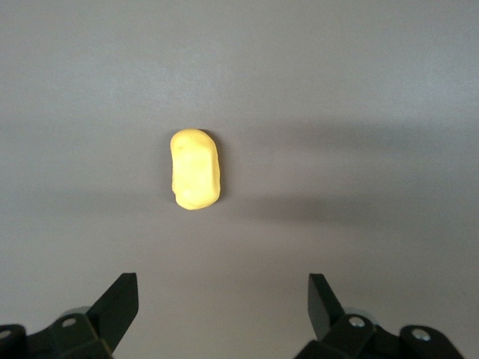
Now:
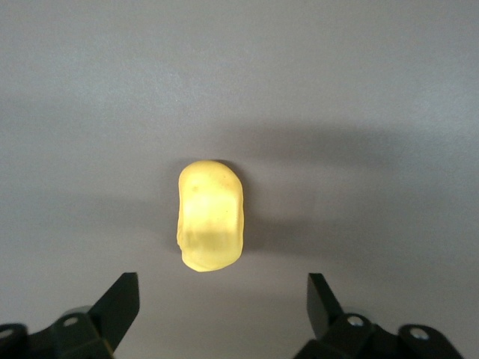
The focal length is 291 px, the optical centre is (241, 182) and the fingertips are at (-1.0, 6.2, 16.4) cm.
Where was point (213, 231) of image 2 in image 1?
[196, 177]
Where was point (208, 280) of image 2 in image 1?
[198, 220]
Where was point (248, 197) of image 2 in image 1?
[224, 155]
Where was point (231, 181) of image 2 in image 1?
[206, 141]
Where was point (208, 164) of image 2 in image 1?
[190, 130]
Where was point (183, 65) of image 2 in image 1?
[168, 61]
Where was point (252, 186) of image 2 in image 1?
[226, 147]
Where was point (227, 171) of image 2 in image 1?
[204, 135]
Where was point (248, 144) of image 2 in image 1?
[225, 118]
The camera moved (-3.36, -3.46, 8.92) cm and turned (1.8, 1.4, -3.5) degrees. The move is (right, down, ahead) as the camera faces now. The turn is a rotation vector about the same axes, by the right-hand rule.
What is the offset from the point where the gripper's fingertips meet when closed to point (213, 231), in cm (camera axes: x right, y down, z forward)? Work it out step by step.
Match in image 1: (196, 177)
Lens distortion: small
With the camera's turn undone = (196, 177) rotated by (-1.8, -1.4, 3.5) degrees = (189, 183)
Parallax in y = 183 - 231 = -48 px
Pixels from centre = 183 - 182 = 1 px
Depth = (focal length · move down - pixels from centre · move ahead) / parallax = (291 · (-3.46) - 1 · 8.92) / (-48) = (-1006.86 - 8.92) / (-48) = -1015.78 / (-48) = 21.2 cm
Right of the camera = (x - centre x) · depth / focal length = (213 - 241) · 21.2 / 291 = -2.0 cm
Down from the camera = (y - centre y) · depth / focal length = (231 - 182) · 21.2 / 291 = 3.6 cm
Offset = (right, down, depth) - fingertips = (-2.0, 3.6, 21.2) - (-1.0, 6.2, 16.4) = (-1.0, -2.6, 4.8) cm
Between the fingers? no
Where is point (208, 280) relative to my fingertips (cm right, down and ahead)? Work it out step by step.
Match in image 1: (198, 220)
Lens distortion: small
With the camera's turn undone = (198, 220) rotated by (-1.8, -1.4, 3.5) degrees = (188, 227)
Parallax in y = 227 - 280 = -53 px
Pixels from centre = 227 - 182 = 45 px
Depth = (focal length · move down - pixels from centre · move ahead) / parallax = (291 · (-3.46) - 45 · 8.92) / (-53) = (-1006.86 - 401.4) / (-53) = -1408.26 / (-53) = 26.6 cm
Right of the camera = (x - centre x) · depth / focal length = (208 - 241) · 26.6 / 291 = -3.0 cm
Down from the camera = (y - centre y) · depth / focal length = (280 - 182) · 26.6 / 291 = 9.0 cm
Offset = (right, down, depth) - fingertips = (-3.0, 9.0, 26.6) - (-1.0, 6.2, 16.4) = (-2.0, 2.8, 10.2) cm
Between the fingers? no
